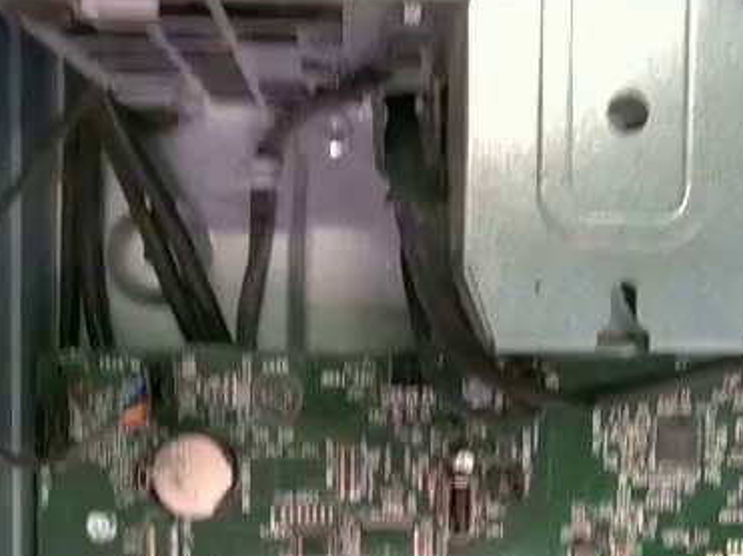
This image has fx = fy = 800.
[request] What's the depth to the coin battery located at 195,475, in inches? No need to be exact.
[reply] Approx. 8 in.
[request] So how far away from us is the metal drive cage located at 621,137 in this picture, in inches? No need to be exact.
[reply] Approx. 5 in.
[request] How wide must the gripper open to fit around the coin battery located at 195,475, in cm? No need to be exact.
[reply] Approx. 2 cm.
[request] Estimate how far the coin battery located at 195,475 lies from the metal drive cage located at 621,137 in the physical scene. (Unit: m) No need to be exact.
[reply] Approx. 0.13 m.
